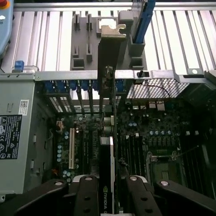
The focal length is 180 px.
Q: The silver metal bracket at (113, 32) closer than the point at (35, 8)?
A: Yes
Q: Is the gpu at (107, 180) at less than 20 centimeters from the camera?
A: Yes
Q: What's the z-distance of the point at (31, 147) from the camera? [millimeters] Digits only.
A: 256
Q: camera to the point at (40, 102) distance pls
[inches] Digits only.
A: 12.0
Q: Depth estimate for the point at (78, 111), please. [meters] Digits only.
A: 0.406
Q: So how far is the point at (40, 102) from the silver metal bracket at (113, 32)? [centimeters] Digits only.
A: 21.2
